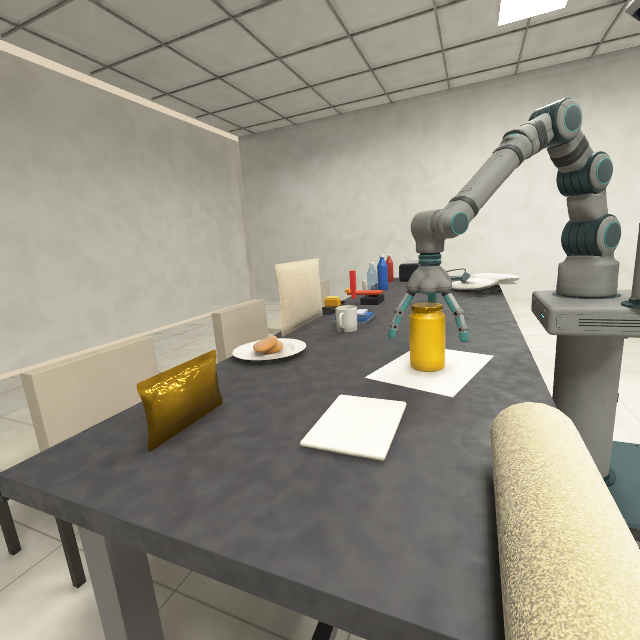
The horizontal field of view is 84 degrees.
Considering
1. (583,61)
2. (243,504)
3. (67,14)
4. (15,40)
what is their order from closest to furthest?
(243,504) < (67,14) < (15,40) < (583,61)

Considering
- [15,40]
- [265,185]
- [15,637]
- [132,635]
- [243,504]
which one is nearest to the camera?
[243,504]

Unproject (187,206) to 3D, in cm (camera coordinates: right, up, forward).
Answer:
(-231.2, 198.0, 614.4)

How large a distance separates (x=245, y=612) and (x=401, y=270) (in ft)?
8.26

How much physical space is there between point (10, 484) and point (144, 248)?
537.6 centimetres

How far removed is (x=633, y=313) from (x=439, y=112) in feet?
19.21

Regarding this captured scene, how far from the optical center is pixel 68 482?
1.964ft

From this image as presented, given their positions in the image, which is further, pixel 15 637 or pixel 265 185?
pixel 265 185

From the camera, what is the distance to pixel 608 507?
0.34 meters

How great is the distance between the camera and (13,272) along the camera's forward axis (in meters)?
3.84

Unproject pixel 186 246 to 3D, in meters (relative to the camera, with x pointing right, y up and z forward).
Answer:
(-2.328, 1.282, 6.142)

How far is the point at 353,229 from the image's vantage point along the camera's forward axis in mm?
6565

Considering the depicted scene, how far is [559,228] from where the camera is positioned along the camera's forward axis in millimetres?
5320

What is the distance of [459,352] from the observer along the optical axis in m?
1.11

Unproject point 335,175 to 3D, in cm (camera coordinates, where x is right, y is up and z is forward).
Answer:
(28.5, 265.8, 647.7)

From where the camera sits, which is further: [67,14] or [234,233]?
[234,233]

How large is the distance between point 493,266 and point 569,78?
270.7 cm

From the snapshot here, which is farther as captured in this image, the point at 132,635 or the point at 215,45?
the point at 215,45

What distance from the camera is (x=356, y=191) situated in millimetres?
6391

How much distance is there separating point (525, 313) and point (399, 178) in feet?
9.89

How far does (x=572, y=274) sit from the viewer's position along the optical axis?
1066 millimetres

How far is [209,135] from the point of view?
6.61 meters

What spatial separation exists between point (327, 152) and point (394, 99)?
4.558ft
